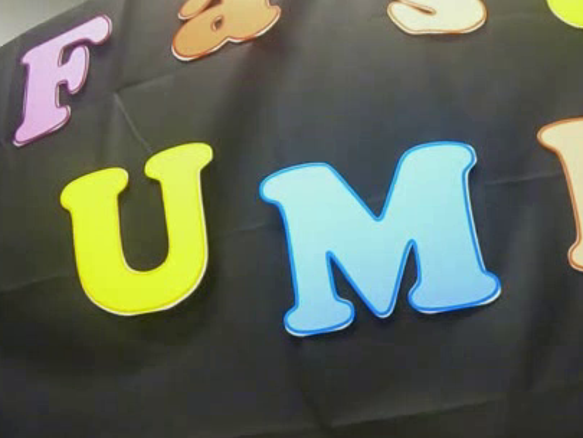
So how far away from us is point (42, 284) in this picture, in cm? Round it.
83 centimetres, roughly.

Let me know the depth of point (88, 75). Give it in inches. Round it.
36 inches or so.

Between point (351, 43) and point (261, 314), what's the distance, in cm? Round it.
~56 centimetres

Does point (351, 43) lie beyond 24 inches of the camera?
Yep.

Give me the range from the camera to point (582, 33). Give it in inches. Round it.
The depth is 28 inches.

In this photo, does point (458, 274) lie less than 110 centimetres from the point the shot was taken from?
Yep.

